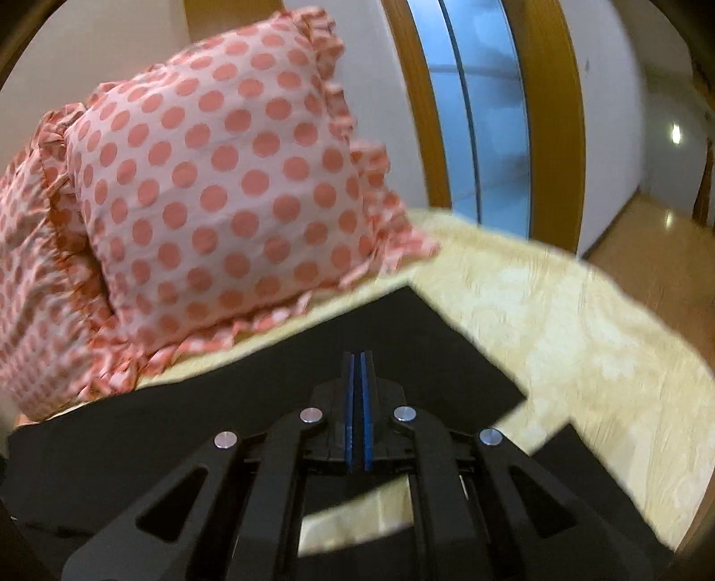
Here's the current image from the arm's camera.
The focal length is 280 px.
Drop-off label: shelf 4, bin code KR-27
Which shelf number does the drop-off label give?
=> The label gives shelf 4.
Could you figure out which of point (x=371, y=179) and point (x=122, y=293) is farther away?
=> point (x=371, y=179)
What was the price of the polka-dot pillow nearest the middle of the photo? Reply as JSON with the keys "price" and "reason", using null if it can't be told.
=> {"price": null, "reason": "A photo can't show what the pillow cost, and no price is visible."}
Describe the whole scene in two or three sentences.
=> A dark gripper reaches in from the bottom of the view over a cream-covered, bed-like surface with black cloth lying on it. Pink pillows with coral dots and ruffled edges are propped up on the left. Behind them are pale walls, wooden framing around a bluish glass panel, and a brown floor on the right.
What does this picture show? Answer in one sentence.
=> It shows a gripper in front of a bed-like surface with a cream cover, black cloth and frilly pink polka-dot pillows.
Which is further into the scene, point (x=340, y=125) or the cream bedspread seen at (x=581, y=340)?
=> point (x=340, y=125)
